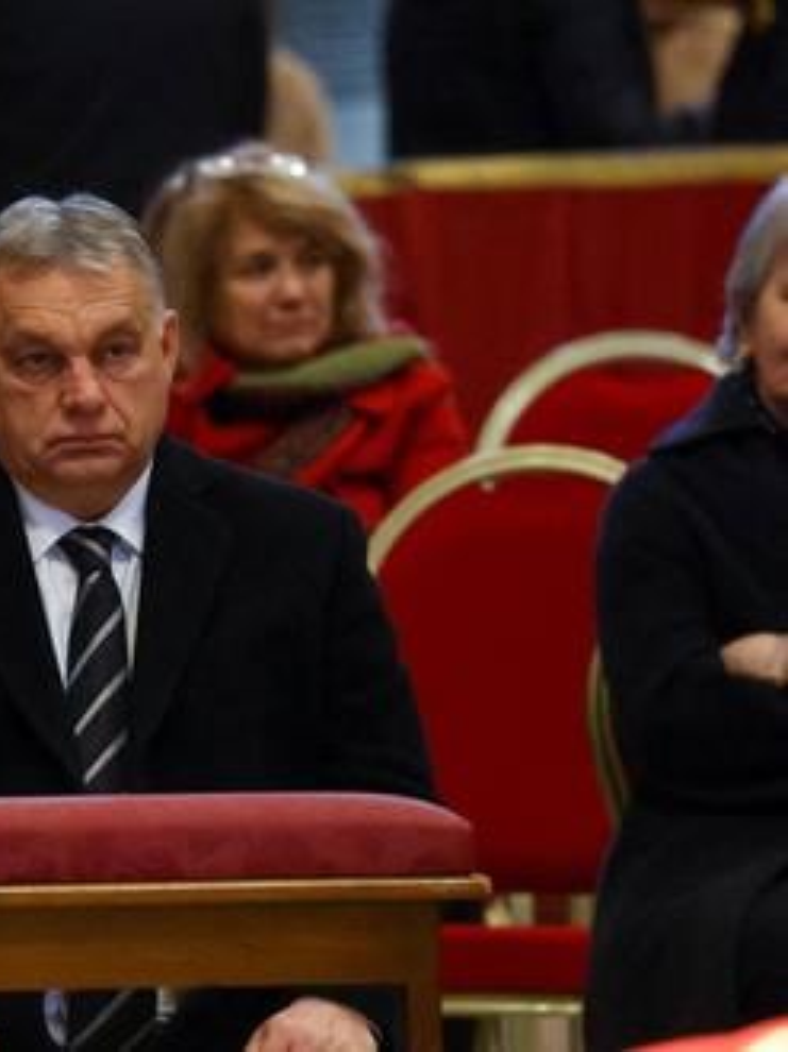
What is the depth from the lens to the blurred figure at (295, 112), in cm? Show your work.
Edge pixels: (277, 44), (329, 163)
Actual size parallel to the image plane ≈ 29.6 cm
Size in pixels = sqrt((329 - 277)^2 + (163 - 44)^2) = 130 px
Focal length ≈ 9340 px
Distance = focal length * actual size / size in pixels = 9340 * 29.6 / 130 = 2126.6 cm
